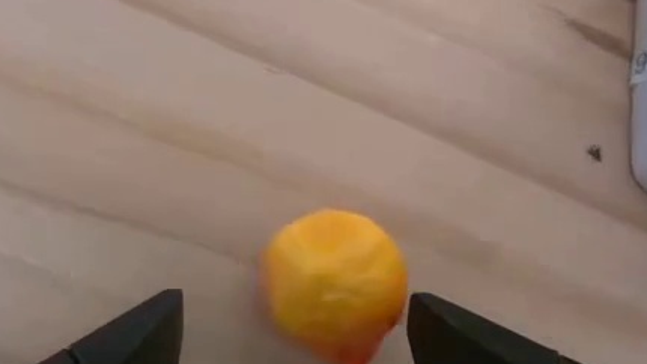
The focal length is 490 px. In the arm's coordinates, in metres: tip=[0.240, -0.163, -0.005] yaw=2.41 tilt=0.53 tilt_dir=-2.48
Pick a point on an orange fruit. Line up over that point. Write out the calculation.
Orange fruit: at (334, 286)
Spot straight below the gripper: (307, 308)
Offset right in the picture ≈ 0.002 m
Offset up in the picture ≈ 0.005 m
Picture right, in the arm's axes = (cos(yaw), sin(yaw)) = (cos(2.41), sin(2.41)) = (-0.744, 0.668)
Picture up, in the arm's axes = (-sin(yaw), cos(yaw)) = (-0.668, -0.744)
Move = offset right × picture right + offset up × picture up = 0.002 × (-0.744, 0.668) + 0.005 × (-0.668, -0.744) = (-0.005, -0.002) m
Target = tip + move = (0.240, -0.163) + (-0.005, -0.002) = (0.235, -0.165) m
Distance to move = √((-0.005)² + (-0.002)²) = 0.005 m
Lined up before moving (within 0.02 m)? 0.005 < 0.02, so yes
